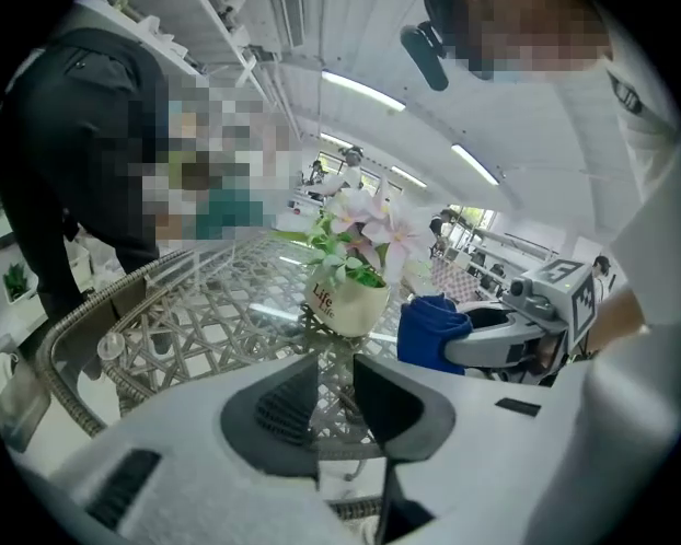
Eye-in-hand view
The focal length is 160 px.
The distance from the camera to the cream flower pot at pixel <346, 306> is 23 cm.
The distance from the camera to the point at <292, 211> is 172 cm.
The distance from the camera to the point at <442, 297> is 15 cm.
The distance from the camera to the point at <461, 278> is 218 cm.
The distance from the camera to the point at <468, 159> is 202 cm.
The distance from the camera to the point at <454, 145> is 190 cm.
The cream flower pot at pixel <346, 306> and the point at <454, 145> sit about 320 cm from each other.
